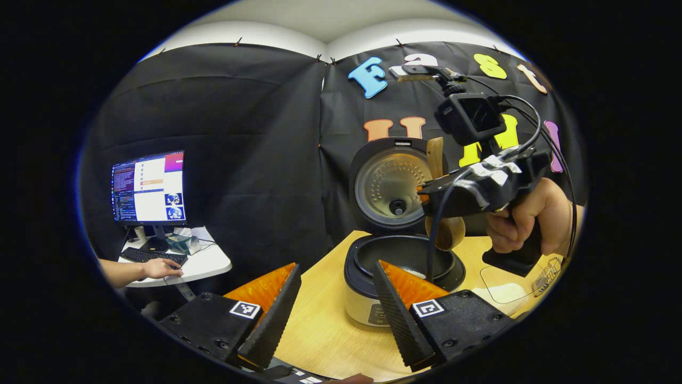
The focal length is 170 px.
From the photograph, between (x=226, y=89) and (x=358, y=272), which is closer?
(x=358, y=272)

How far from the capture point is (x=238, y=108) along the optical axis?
0.61 meters

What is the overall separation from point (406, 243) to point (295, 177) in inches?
26.14

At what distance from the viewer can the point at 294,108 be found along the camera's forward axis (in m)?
0.80

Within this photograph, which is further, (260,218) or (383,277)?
(260,218)

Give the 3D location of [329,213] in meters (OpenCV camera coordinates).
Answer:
(-0.061, 0.126, 0.927)

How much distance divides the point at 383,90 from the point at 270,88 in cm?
60.8

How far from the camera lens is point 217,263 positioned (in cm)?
37.3

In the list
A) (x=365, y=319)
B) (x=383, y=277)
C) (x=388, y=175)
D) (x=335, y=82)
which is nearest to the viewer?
(x=383, y=277)

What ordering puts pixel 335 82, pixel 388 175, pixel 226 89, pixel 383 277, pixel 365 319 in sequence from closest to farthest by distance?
pixel 383 277
pixel 365 319
pixel 388 175
pixel 226 89
pixel 335 82

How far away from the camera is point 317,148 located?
899 mm

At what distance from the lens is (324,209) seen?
37.13 inches

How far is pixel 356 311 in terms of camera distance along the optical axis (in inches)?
8.25

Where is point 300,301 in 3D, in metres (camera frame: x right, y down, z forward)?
(-0.088, 0.273, 0.300)

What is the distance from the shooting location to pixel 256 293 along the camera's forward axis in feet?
0.27

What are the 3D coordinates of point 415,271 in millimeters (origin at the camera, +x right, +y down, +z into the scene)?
(181, 213, 337)

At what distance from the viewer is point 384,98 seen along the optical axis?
28.63 inches

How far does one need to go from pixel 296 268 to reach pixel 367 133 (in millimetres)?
794

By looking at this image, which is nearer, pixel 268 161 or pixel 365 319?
pixel 365 319

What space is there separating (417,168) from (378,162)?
0.08 metres

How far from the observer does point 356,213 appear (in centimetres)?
36.5

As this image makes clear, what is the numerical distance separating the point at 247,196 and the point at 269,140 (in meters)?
0.33

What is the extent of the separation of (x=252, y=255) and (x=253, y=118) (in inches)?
31.33
